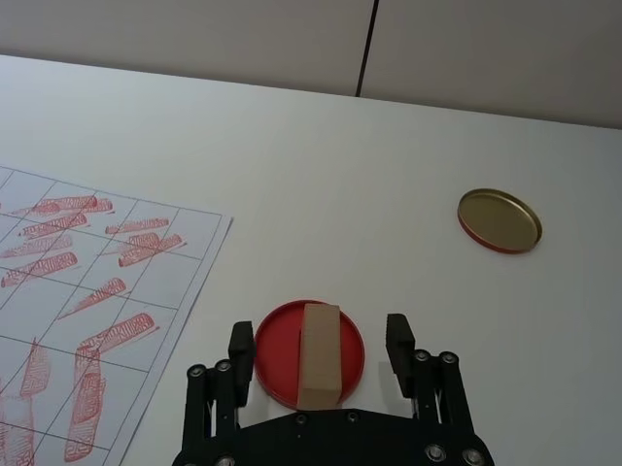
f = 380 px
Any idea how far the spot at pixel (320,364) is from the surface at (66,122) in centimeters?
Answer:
30.6 centimeters
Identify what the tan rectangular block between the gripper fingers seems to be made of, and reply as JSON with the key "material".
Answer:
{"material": "wood"}
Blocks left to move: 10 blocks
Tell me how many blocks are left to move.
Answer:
10 blocks
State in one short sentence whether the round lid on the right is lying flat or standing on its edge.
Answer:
The lid is lying flat on the table.
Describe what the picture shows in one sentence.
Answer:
A black gripper is positioned over a tan block resting on a round red object on a white table, with a gold-coloured lid to the right and a gridded sheet with red markings to the left.
